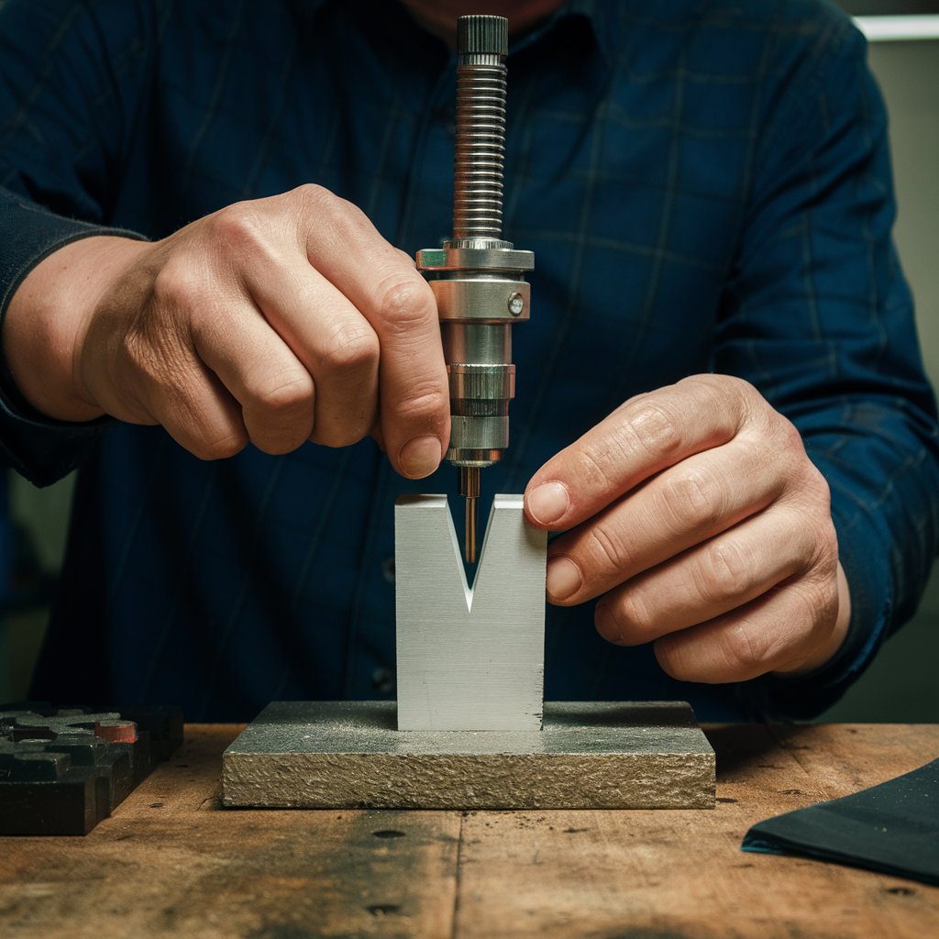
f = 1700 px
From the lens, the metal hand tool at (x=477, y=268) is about 47.7cm away.
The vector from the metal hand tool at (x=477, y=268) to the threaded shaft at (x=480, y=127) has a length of 4.0cm.
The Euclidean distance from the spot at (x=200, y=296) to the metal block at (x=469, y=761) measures 14.8cm.
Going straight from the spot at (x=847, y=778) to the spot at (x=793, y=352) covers 22.0cm.
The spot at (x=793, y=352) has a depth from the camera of 66.6cm.
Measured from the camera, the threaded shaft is 47.9cm away.
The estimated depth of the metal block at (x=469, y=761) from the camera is 47.0cm.
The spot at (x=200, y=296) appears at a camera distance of 46.6cm.
